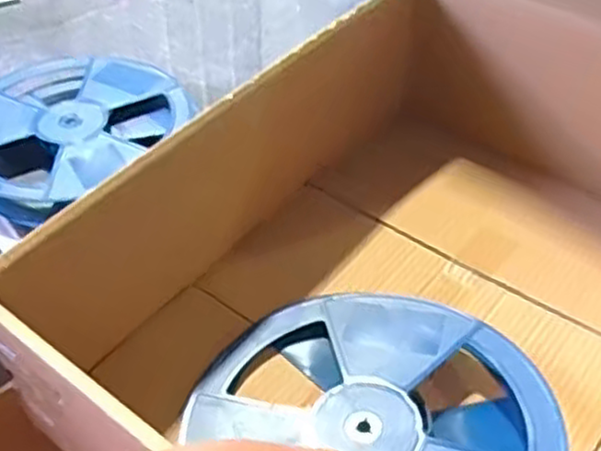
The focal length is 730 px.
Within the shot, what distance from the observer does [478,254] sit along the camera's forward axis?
83.9cm

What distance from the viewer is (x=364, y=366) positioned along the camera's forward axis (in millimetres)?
699

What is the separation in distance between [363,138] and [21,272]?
48.5 centimetres

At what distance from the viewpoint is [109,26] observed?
1.229 m

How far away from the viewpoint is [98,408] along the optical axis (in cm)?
52.5

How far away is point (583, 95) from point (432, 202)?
8.38 inches

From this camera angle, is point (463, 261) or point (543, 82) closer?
point (463, 261)

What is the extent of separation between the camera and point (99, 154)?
2.981 ft

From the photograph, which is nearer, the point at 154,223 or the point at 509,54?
the point at 154,223

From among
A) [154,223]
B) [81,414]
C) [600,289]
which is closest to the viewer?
[81,414]

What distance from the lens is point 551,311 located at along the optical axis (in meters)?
0.779

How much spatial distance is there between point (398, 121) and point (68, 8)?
0.659 metres

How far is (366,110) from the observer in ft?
3.034

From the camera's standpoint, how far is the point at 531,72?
36.41 inches

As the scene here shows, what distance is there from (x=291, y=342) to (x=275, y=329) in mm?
20

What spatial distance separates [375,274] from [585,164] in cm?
30.6

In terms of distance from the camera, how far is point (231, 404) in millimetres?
673

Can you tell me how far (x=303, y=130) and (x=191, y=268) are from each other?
20.5 cm

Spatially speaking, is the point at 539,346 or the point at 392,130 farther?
the point at 392,130

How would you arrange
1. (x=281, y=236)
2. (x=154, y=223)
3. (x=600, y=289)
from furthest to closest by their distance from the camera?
1. (x=281, y=236)
2. (x=600, y=289)
3. (x=154, y=223)

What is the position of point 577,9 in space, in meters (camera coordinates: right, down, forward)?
(0.311, -0.243, 0.882)

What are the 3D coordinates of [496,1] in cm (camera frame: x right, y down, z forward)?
(22.9, -26.4, 91.1)

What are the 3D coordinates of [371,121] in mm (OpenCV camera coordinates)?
(86, -129, 936)
